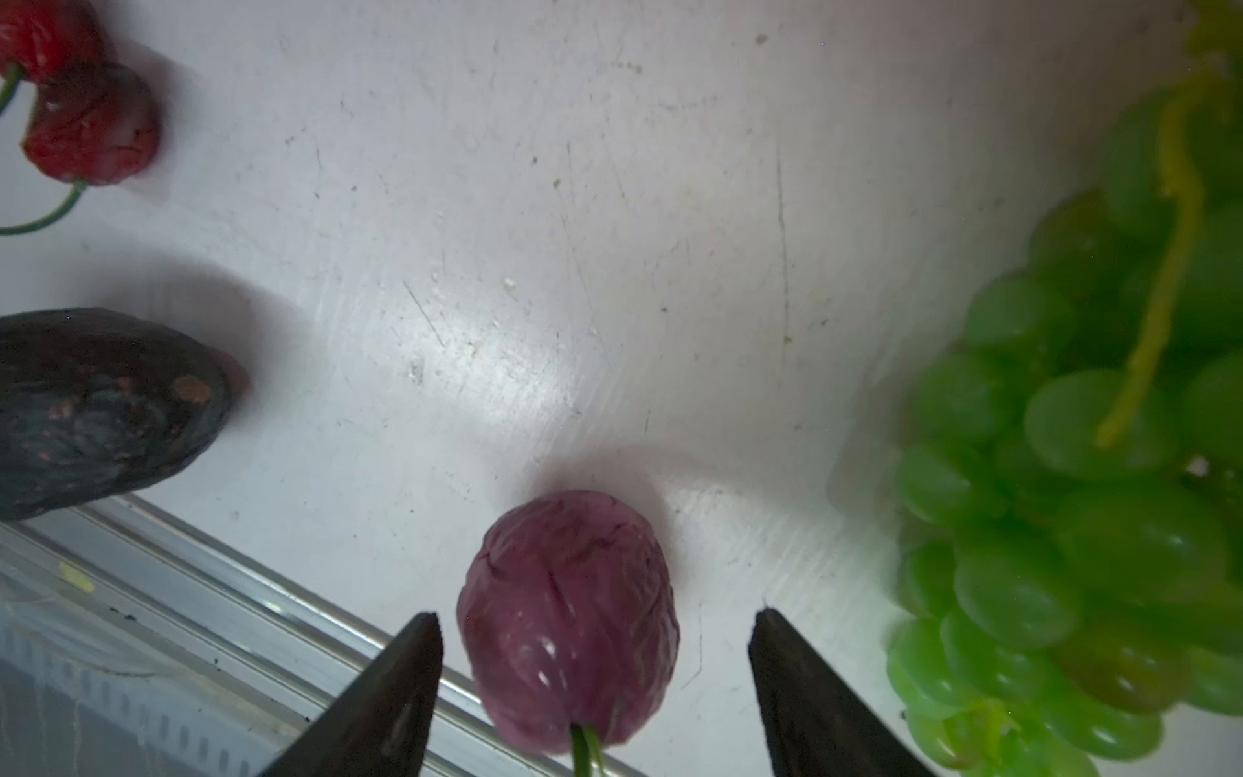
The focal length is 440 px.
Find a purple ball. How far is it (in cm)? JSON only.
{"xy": [568, 619], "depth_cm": 9.4}
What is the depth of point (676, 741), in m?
0.159
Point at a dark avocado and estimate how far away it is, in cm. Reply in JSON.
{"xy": [94, 410], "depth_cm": 10.8}
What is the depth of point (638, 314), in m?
0.120
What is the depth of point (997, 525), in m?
0.090
